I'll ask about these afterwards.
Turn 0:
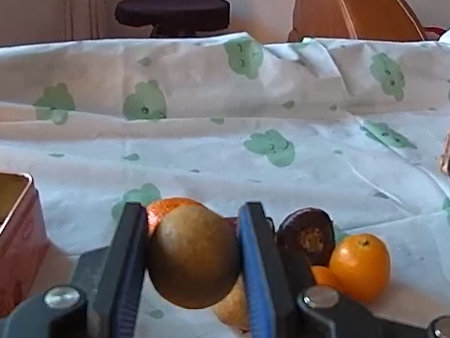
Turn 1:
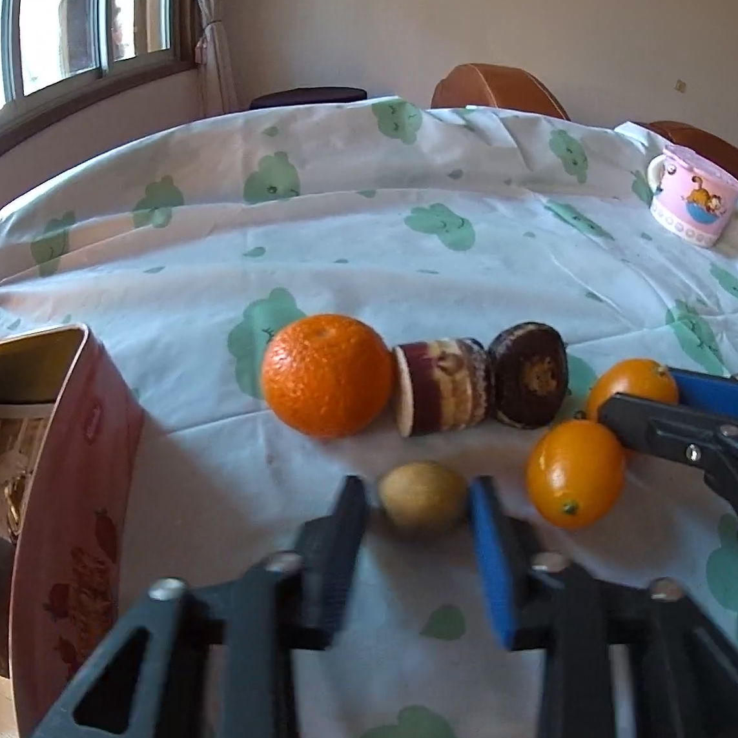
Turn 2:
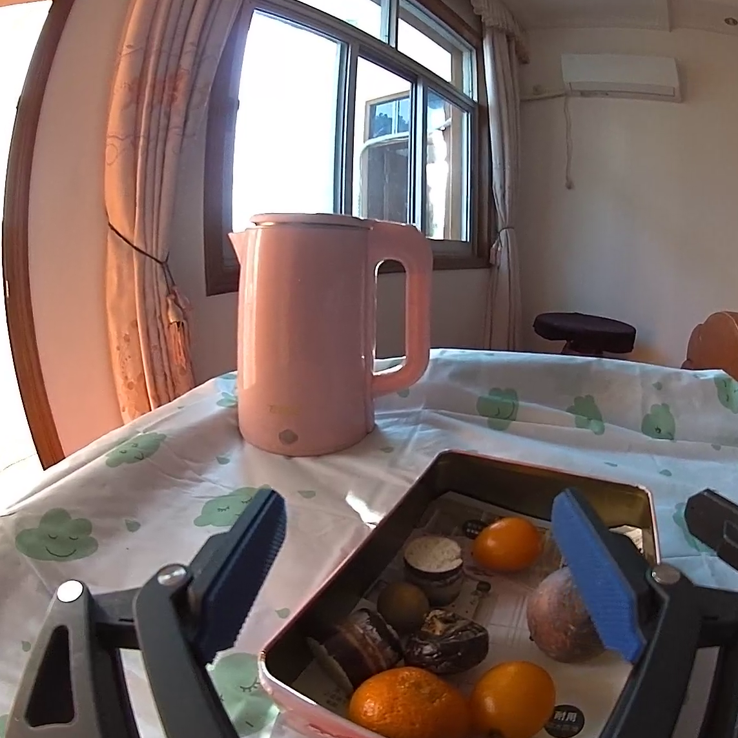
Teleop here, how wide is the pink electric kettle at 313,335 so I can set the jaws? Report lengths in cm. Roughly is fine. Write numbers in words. Eighteen centimetres
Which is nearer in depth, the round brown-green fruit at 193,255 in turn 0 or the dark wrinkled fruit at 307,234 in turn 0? The round brown-green fruit
